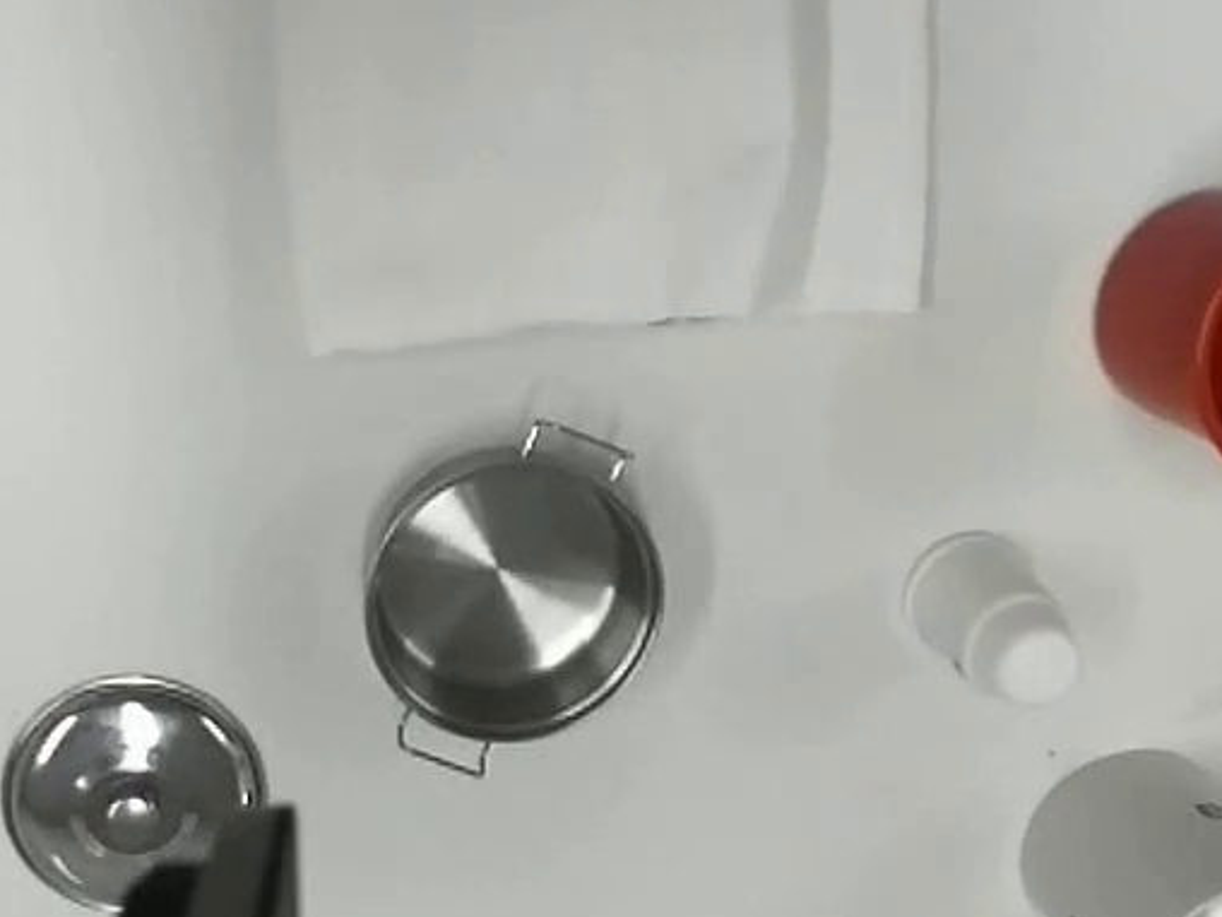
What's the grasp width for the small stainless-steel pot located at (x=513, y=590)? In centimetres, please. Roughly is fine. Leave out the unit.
10

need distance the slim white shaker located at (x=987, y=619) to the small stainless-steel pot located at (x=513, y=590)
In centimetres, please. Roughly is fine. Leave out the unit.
16

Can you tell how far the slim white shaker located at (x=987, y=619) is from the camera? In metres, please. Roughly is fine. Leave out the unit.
0.58

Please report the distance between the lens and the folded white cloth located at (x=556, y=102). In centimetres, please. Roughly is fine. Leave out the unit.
55

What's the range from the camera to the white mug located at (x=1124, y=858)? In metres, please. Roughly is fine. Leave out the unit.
0.60

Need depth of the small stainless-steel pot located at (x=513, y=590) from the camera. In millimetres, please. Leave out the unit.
614

